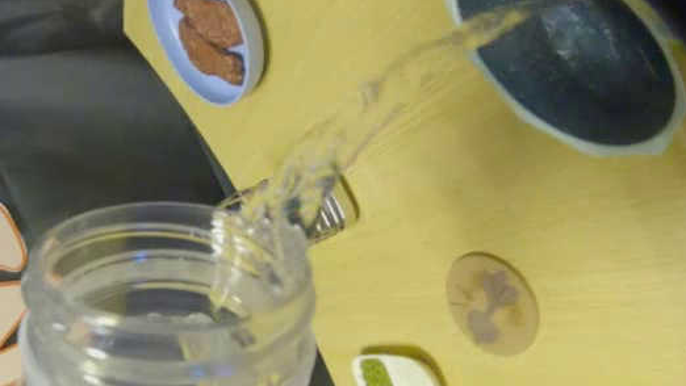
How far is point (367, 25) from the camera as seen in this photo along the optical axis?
0.955 feet

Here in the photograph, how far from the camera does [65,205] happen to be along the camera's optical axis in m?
0.578

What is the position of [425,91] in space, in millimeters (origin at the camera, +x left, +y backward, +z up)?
(-61, -286, 81)

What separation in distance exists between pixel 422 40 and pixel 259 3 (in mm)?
175

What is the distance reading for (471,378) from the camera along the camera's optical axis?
34.1 centimetres

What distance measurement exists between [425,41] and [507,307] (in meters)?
0.204

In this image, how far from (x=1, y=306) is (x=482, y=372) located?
2.160 ft

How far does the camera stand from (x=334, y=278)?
477 mm

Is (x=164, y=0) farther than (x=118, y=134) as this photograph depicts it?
No

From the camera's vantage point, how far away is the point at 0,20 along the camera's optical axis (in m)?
0.616

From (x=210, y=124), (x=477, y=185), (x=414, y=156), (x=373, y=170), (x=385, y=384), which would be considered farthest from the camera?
(x=210, y=124)

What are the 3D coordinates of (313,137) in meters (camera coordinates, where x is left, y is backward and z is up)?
(0.025, -0.414, 0.061)

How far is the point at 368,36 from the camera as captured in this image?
0.972 ft

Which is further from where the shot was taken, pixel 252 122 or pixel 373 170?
pixel 252 122

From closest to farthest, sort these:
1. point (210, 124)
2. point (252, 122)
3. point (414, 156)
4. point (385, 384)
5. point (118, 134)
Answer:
point (414, 156) < point (385, 384) < point (252, 122) < point (210, 124) < point (118, 134)

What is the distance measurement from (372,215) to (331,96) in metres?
0.123

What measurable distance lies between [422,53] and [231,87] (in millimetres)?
240

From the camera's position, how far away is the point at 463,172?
0.289m

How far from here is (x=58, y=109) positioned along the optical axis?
0.617m

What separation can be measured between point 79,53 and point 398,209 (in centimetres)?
65.1

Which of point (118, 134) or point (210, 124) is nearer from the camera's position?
point (210, 124)

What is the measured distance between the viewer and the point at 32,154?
580 millimetres

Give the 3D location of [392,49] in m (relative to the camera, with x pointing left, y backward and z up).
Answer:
(-0.044, -0.287, 0.116)
